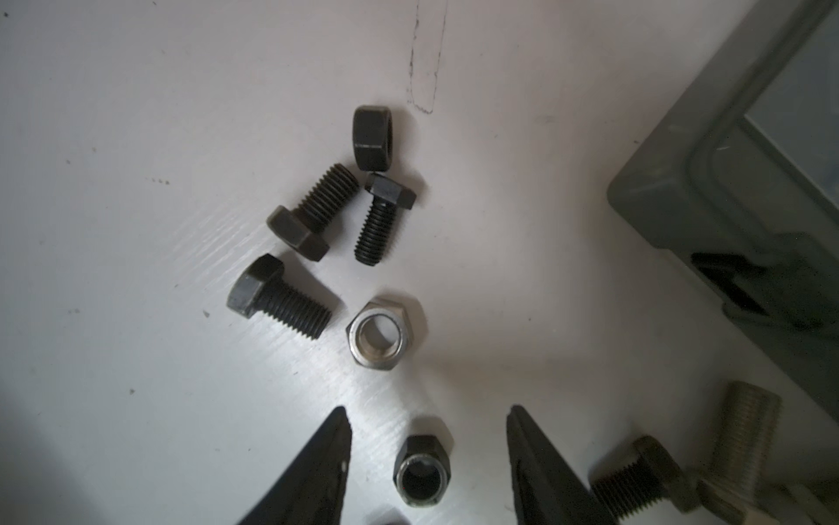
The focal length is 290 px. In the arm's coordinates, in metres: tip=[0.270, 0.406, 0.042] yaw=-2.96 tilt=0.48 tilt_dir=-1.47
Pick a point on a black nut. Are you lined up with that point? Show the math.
Black nut: pixel (421, 470)
Spot straight below the gripper: (421, 385)
Offset right in the picture: about 0.000 m
Offset up in the picture: about -0.029 m
Picture right, in the arm's axes = (cos(yaw), sin(yaw)) = (cos(-2.96), sin(-2.96)) = (-0.984, -0.181)
Picture up, in the arm's axes = (-sin(yaw), cos(yaw)) = (0.181, -0.984)
Move = offset right * picture right + offset up * picture up = 0.000 * (-0.984, -0.181) + (-0.029) * (0.181, -0.984) = (-0.005, 0.029) m
Target = tip + move = (0.270, 0.406) + (-0.005, 0.029) = (0.265, 0.435) m
Length of the move = sqrt((-0.005)^2 + 0.029^2) = 0.029 m
Lined up (within 0.02 m)? 0.029 >= 0.02, so no
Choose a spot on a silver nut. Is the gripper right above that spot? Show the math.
Silver nut: pixel (378, 332)
Spot straight below the gripper: (421, 385)
Offset right in the picture: about -0.019 m
Offset up in the picture: about 0.022 m
Picture right, in the arm's axes = (cos(yaw), sin(yaw)) = (cos(-2.96), sin(-2.96)) = (-0.984, -0.181)
Picture up, in the arm's axes = (-sin(yaw), cos(yaw)) = (0.181, -0.984)
Move = offset right * picture right + offset up * picture up = -0.019 * (-0.984, -0.181) + 0.022 * (0.181, -0.984) = (0.023, -0.018) m
Target = tip + move = (0.270, 0.406) + (0.023, -0.018) = (0.293, 0.388) m
Length of the move = sqrt(0.023^2 + (-0.018)^2) = 0.029 m
Lined up (within 0.02 m)? 0.029 >= 0.02, so no
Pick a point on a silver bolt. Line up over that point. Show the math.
Silver bolt: pixel (743, 436)
Spot straight below the gripper: (421, 385)
Offset right in the picture: about 0.131 m
Offset up in the picture: about -0.015 m
Picture right, in the arm's axes = (cos(yaw), sin(yaw)) = (cos(-2.96), sin(-2.96)) = (-0.984, -0.181)
Picture up, in the arm's axes = (-sin(yaw), cos(yaw)) = (0.181, -0.984)
Move = offset right * picture right + offset up * picture up = 0.131 * (-0.984, -0.181) + (-0.015) * (0.181, -0.984) = (-0.132, -0.009) m
Target = tip + move = (0.270, 0.406) + (-0.132, -0.009) = (0.138, 0.397) m
Length of the move = sqrt((-0.132)^2 + (-0.009)^2) = 0.132 m
Lined up already (within 0.02 m)? 0.132 >= 0.02, so no
